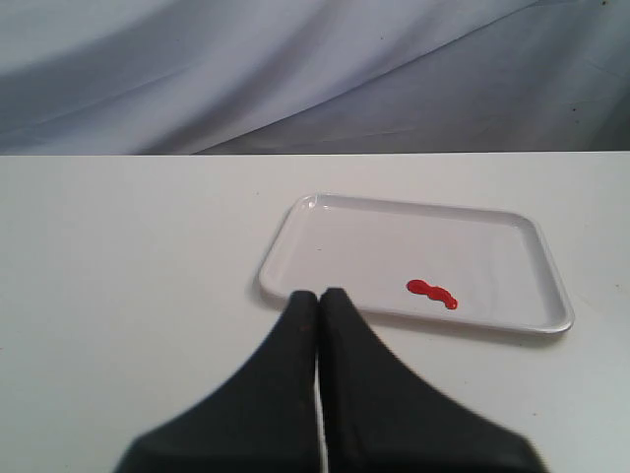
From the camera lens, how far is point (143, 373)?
358 millimetres

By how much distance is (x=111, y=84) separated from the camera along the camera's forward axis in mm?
1037

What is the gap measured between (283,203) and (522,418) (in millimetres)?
346

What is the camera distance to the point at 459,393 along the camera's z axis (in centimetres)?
33.9

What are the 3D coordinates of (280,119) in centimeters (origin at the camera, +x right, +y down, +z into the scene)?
(-7.7, -22.0, 112.5)

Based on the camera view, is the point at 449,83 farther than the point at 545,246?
Yes

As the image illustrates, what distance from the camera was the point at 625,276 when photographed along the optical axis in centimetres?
45.0

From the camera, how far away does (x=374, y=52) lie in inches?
41.14

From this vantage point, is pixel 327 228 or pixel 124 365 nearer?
pixel 124 365

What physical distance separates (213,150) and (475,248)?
2.619ft

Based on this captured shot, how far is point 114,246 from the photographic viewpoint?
1.656ft

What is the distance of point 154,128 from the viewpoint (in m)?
1.094

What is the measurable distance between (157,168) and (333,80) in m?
0.529

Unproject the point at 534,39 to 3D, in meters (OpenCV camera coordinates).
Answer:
(0.504, -0.399, 1.118)

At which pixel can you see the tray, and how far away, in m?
[346, 236], 0.511 m

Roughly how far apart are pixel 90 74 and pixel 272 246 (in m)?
0.754

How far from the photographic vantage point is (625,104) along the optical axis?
1.184 meters

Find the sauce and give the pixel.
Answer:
(432,293)

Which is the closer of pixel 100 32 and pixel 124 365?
pixel 124 365
